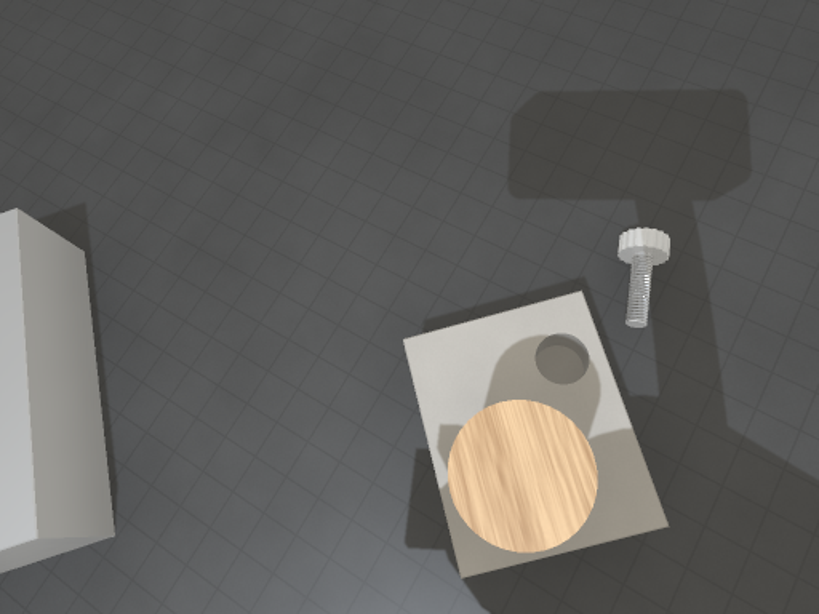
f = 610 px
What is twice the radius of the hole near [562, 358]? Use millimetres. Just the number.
18
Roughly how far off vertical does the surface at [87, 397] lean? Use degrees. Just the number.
0
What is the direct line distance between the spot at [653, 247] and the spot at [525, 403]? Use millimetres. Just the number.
122
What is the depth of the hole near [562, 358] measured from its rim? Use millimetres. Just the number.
16
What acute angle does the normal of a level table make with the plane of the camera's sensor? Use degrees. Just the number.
69
